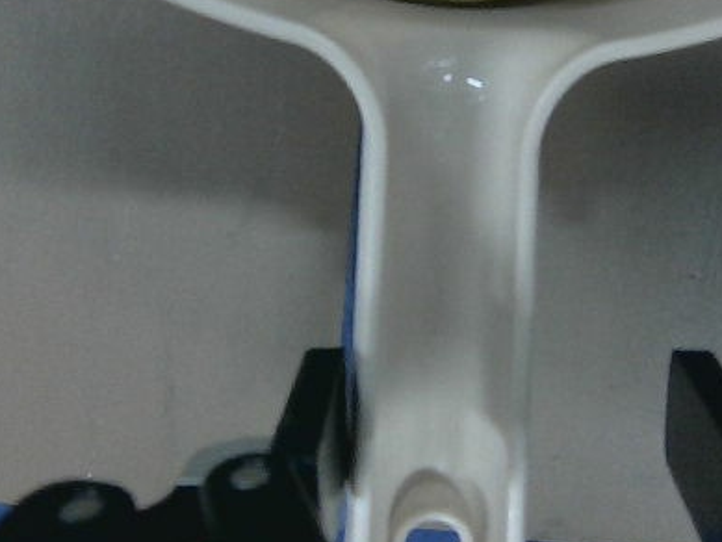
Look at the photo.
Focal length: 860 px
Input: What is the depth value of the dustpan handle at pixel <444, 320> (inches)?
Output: Roughly 6.0 inches
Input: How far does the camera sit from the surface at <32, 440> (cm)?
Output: Roughly 23.9 centimetres
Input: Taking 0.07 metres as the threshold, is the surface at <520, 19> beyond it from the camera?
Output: Yep
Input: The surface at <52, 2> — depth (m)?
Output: Roughly 0.209 metres
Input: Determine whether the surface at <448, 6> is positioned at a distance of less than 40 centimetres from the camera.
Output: Yep
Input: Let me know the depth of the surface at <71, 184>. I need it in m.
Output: Roughly 0.221 metres
